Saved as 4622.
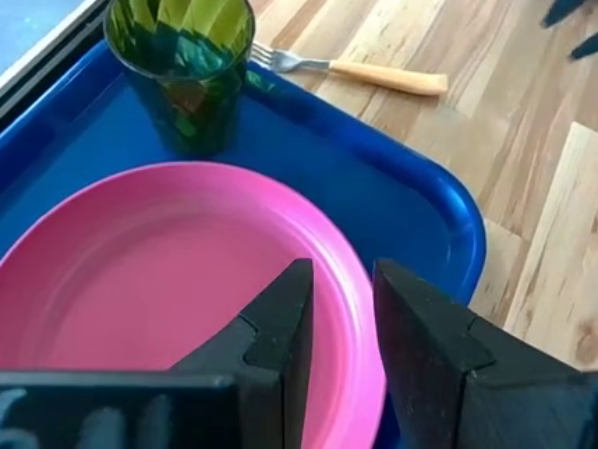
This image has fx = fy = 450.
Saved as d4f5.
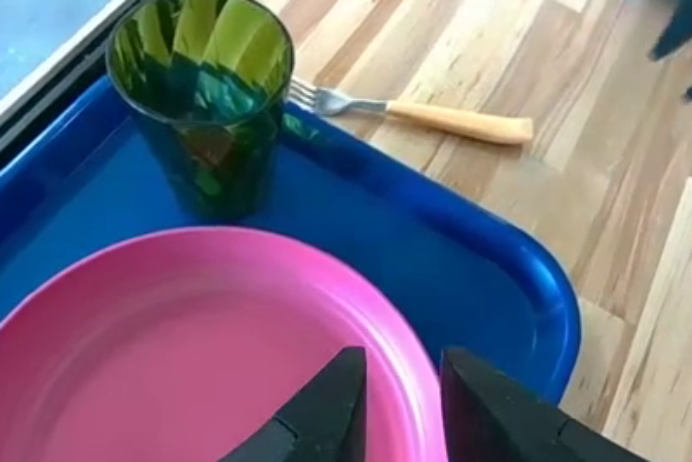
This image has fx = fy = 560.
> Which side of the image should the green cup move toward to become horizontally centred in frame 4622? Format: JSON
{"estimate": "right"}
